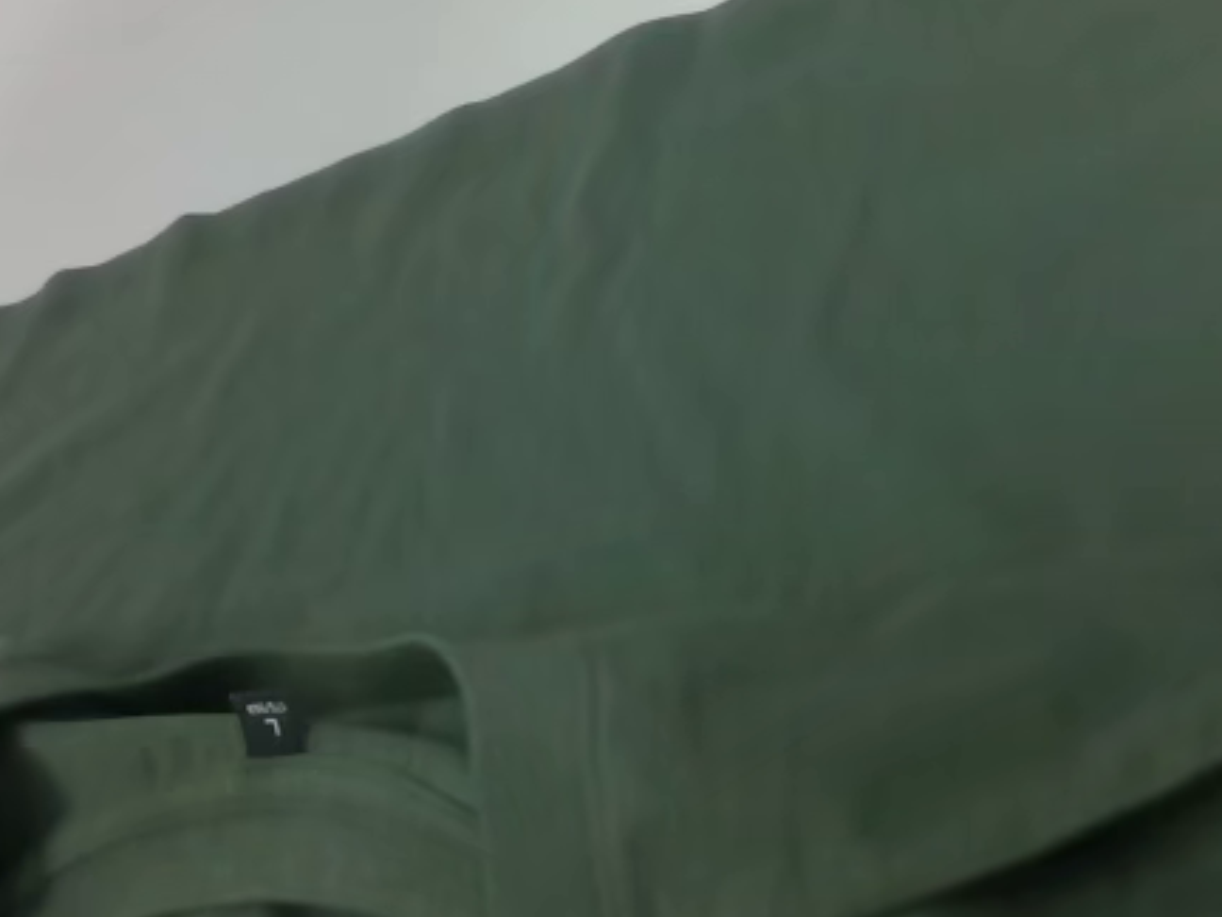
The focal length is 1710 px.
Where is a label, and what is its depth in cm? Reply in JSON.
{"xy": [270, 717], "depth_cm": 39.3}
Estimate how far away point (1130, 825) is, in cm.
26.6
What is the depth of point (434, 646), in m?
0.375
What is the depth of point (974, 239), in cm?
38.0
